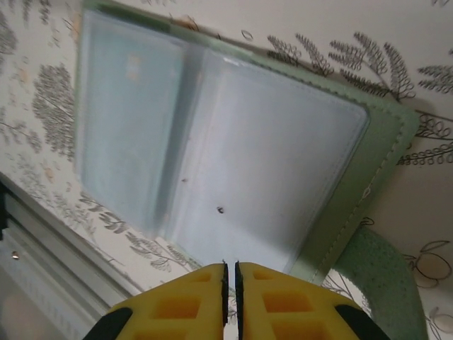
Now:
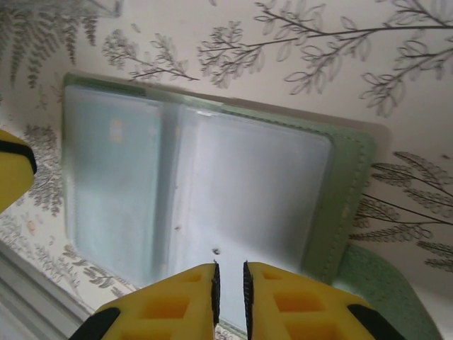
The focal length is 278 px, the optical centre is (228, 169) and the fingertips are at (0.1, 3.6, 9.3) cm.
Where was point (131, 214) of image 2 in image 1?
[139, 159]
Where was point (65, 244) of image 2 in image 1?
[80, 189]
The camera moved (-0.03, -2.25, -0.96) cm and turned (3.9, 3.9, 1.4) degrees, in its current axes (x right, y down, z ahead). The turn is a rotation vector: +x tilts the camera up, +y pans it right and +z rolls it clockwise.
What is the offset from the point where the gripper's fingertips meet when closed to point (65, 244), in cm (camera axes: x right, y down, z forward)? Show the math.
In image 1: (80, 189)
Lens distortion: small
Corrected for the turn = (80, 189) rotated by (-3.9, -3.9, -1.4) degrees = (54, 213)
Shift in y = 213 − 244 = -31 px
Pixels from centre = 213 − 169 = 44 px
Depth = (focal length × move down − pixels from centre × move ahead) ÷ shift = (278 × (-2.25) − 44 × (-0.96)) ÷ (-31) = (-625.5 − (-42.24)) ÷ (-31) = -583.26 ÷ (-31) = 18.8 cm
Right of the camera ≈ -11.2 cm
Down from the camera ≈ 5.1 cm
Offset = (right, down, depth) − fingertips = (-11.2, 5.1, 18.8) − (0.1, 3.6, 9.3) = (-11.3, 1.5, 9.5) cm
Would the fingertips close on that exact spot? no
